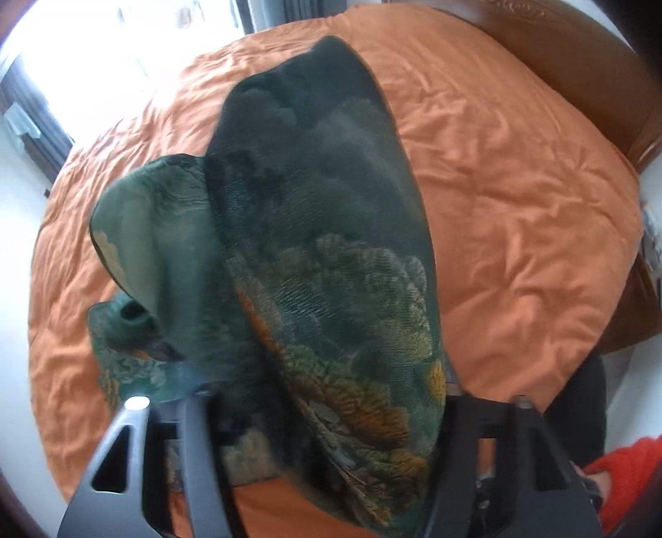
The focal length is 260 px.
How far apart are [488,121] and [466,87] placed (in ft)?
0.575

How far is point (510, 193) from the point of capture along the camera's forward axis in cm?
34.3

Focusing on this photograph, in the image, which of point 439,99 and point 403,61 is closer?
point 439,99

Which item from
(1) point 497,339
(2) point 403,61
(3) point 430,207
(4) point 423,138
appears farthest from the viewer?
(2) point 403,61

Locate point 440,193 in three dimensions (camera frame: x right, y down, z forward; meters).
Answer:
(0.166, -0.117, 0.339)

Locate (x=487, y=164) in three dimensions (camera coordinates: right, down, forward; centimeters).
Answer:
(29.2, -20.0, 37.1)

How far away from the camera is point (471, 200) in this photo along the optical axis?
33.2 centimetres

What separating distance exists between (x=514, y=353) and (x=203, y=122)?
0.719 meters

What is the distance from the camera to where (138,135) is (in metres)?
0.507

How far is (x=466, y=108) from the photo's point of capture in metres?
0.449

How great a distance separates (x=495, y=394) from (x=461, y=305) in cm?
11.6

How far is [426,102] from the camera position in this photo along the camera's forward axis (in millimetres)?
460

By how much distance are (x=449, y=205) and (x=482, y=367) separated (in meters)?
0.223

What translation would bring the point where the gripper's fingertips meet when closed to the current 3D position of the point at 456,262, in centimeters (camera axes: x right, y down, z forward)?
(16.1, -4.8, 16.3)

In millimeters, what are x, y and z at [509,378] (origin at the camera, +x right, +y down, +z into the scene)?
(212, 124, 224)

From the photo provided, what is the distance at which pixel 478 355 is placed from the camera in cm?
24.2

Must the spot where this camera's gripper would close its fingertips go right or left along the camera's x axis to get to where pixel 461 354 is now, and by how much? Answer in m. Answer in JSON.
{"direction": "right", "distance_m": 0.148}

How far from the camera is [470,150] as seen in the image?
0.386 meters

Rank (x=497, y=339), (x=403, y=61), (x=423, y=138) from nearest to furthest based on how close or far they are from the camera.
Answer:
(x=497, y=339) < (x=423, y=138) < (x=403, y=61)

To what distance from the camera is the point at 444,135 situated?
0.406 meters

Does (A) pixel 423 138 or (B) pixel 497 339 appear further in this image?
(A) pixel 423 138

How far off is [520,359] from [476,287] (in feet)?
0.360

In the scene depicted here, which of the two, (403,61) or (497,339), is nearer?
(497,339)

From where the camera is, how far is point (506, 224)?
31.5 centimetres

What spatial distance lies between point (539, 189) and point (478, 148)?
0.146m

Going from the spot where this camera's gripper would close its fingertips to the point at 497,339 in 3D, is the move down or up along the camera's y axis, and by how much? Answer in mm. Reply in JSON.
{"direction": "down", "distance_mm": 44}

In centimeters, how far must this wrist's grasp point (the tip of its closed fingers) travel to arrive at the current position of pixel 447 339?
18.7
